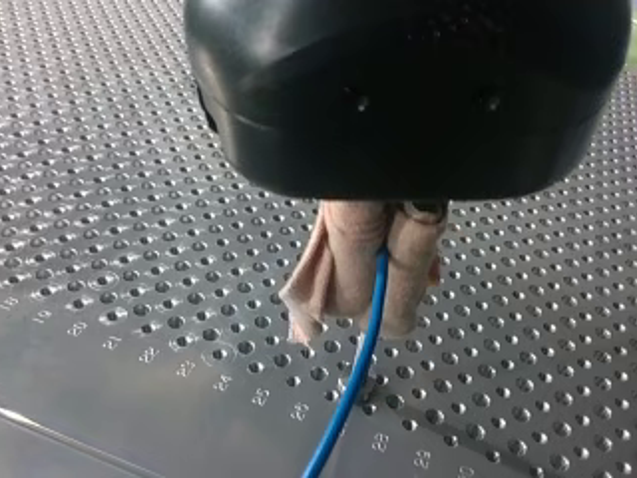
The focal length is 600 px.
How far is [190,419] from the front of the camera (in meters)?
0.272

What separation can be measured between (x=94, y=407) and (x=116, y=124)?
261mm

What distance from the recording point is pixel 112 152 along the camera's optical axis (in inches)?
17.20

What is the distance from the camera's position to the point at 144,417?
0.270 m

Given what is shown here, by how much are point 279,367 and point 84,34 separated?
1.443ft

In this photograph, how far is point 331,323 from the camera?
1.074 ft

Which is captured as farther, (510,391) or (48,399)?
(510,391)

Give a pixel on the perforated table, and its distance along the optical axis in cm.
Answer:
(92, 150), 43.9 cm

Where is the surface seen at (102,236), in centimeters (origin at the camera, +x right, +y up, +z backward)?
(-12.8, 0.2, -36.4)

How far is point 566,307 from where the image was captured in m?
0.360

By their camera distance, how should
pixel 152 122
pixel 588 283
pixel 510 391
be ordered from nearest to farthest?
pixel 510 391 < pixel 588 283 < pixel 152 122

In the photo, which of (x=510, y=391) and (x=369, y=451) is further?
(x=510, y=391)

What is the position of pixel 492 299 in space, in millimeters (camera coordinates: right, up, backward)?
(104, -36, -358)

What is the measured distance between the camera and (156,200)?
399mm

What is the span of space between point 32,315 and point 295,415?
5.63 inches

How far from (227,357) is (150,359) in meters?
0.037

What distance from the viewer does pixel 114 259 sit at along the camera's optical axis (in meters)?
0.349

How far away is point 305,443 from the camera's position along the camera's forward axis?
10.54 inches
